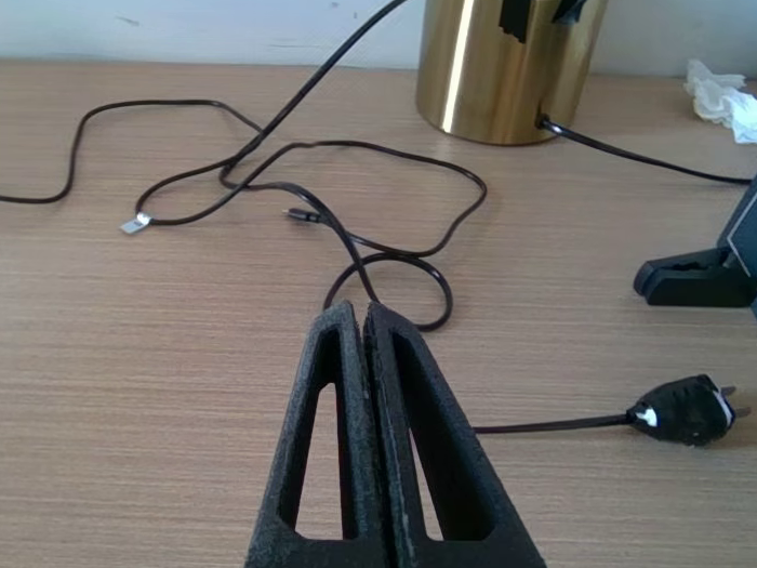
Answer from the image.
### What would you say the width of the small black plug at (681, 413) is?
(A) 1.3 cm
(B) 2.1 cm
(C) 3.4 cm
(C)

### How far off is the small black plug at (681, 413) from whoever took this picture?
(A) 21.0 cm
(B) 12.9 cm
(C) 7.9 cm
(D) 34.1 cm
(D)

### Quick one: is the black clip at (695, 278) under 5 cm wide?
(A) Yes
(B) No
(A)

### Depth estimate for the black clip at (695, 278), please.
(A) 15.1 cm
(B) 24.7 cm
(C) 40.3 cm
(C)

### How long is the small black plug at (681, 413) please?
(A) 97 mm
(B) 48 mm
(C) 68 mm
(B)

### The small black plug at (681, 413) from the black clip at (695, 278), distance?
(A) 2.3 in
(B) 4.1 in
(B)

